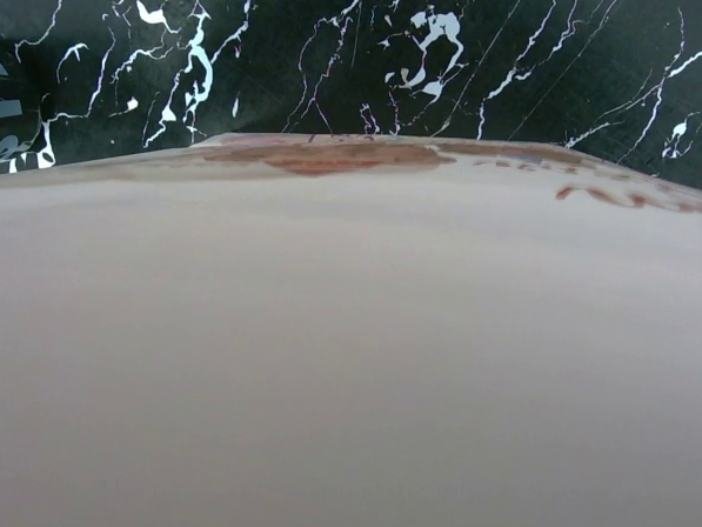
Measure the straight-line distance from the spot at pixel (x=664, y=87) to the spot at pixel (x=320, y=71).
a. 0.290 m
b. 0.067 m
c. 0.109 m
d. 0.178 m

d

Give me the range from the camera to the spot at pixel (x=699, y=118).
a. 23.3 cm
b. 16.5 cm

a

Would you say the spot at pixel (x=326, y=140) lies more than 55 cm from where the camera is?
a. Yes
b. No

b

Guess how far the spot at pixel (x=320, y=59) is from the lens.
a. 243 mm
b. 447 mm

a

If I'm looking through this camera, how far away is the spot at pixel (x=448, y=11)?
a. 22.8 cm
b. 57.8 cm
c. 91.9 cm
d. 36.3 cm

a

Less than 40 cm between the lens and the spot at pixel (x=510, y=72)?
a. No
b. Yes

b

